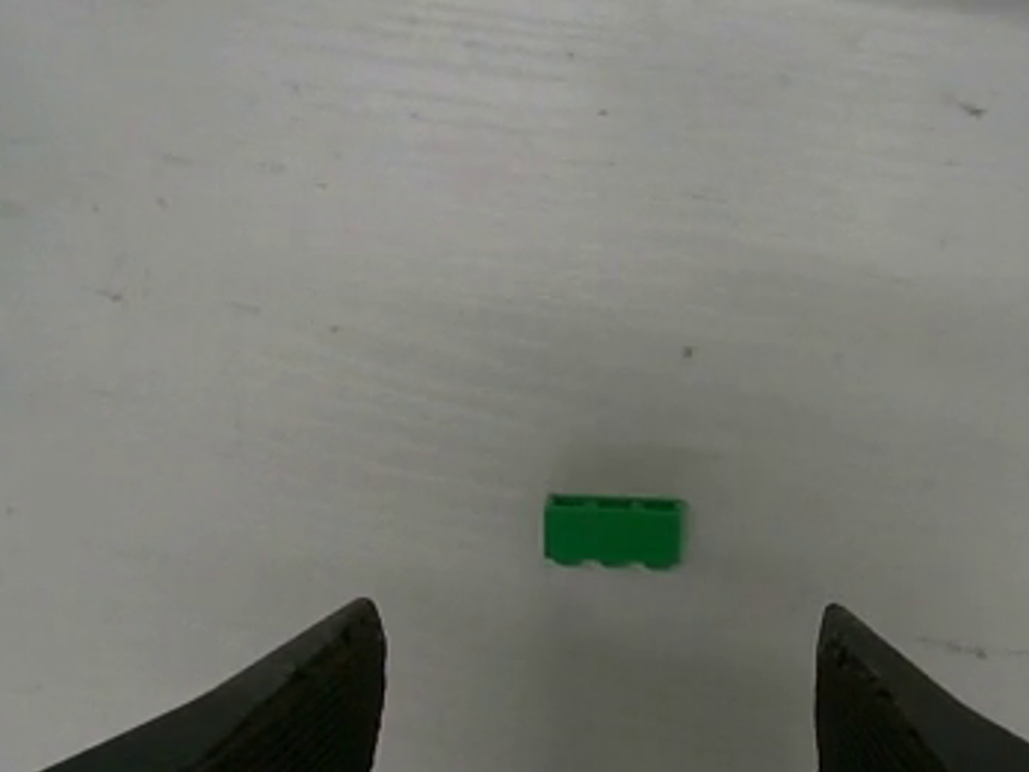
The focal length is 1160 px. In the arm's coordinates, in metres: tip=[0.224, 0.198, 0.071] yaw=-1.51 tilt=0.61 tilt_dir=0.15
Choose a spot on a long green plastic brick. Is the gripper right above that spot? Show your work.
Long green plastic brick: pixel (589, 530)
Going straight down, the gripper lands at: (630, 516)
Gap right in the image ≈ -0.007 m
Gap up in the image ≈ -0.003 m
Image right, in the arm's axes = (cos(yaw), sin(yaw)) = (cos(-1.51), sin(-1.51)) = (0.061, -0.998)
Image up, in the arm's axes = (-sin(yaw), cos(yaw)) = (0.998, 0.061)
Move = gap right × image right + gap up × image up = -0.007 × (0.061, -0.998) + (-0.003) × (0.998, 0.061) = (-0.003, 0.007) m
Target = tip + move = (0.224, 0.198) + (-0.003, 0.007) = (0.221, 0.205) m
Distance to move = √((-0.003)² + 0.007²) = 0.008 m
Lined up (within 0.02 m)? 0.008 < 0.02, so yes
